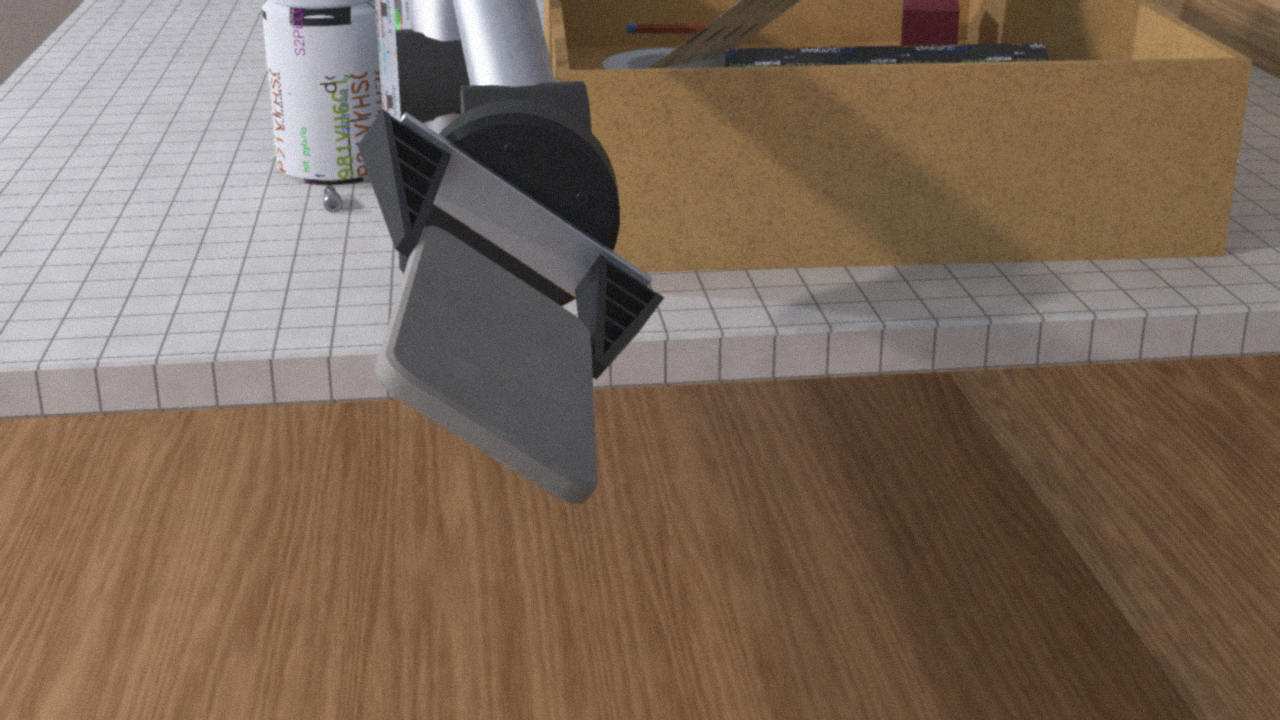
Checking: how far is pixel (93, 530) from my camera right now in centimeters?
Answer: 198.9
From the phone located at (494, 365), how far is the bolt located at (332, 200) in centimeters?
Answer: 63.3
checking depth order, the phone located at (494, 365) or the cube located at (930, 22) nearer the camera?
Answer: phone
